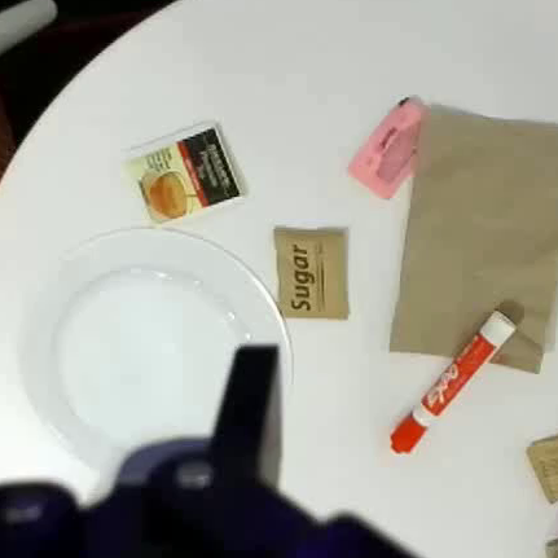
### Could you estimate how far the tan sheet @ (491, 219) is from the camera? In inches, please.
Around 24.4in

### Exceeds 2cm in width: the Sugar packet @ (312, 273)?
Yes

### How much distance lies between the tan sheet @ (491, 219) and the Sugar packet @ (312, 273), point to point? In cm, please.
Around 12.3cm

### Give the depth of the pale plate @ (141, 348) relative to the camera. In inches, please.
Around 25.5in

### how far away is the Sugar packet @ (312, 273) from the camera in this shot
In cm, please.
Around 63.3cm

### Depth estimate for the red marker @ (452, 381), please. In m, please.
Around 0.638m

